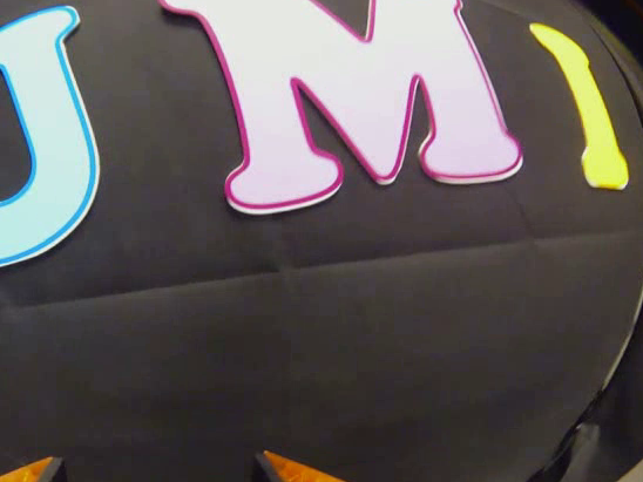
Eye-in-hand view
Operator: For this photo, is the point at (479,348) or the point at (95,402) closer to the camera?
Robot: point at (95,402)
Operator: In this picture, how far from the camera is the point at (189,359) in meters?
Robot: 0.394
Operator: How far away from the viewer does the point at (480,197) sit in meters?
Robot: 0.444
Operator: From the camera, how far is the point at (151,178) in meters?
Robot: 0.357
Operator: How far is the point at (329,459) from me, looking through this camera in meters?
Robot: 0.460
